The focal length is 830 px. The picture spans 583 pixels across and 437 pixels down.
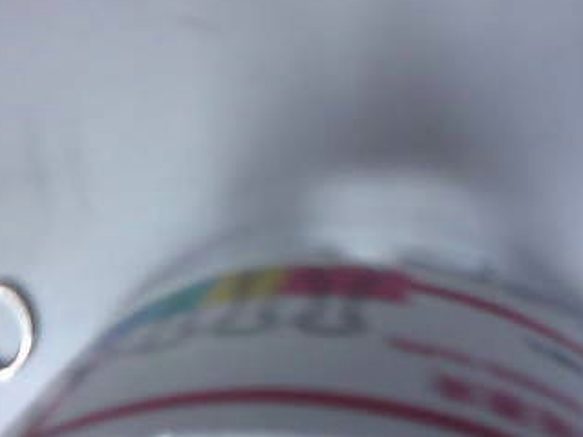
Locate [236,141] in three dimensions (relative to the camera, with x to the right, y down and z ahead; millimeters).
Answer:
(-7, -10, 105)

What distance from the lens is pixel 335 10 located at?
0.097 metres

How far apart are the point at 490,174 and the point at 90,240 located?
0.175ft

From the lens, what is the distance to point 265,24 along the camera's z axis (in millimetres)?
99

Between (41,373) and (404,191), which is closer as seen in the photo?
(404,191)

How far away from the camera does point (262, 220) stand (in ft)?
0.355

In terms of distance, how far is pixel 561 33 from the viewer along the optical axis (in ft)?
0.303

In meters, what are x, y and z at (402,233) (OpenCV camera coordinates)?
(0.014, 0.002, 0.105)

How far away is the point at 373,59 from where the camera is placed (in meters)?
0.098

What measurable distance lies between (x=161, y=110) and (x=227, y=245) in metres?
0.019

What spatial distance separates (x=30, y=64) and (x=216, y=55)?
0.076 feet

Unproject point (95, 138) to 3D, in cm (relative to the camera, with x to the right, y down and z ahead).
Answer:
(-2.4, -1.0, 10.9)

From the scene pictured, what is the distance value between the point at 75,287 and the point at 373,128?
0.154 feet

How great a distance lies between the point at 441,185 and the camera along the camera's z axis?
0.102 m

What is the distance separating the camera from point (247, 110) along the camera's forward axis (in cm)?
10.4

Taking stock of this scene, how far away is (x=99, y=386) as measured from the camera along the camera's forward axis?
96 millimetres

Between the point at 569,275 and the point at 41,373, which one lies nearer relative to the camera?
the point at 569,275

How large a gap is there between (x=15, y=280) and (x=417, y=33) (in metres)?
0.064

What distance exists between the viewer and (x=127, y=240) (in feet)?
0.372
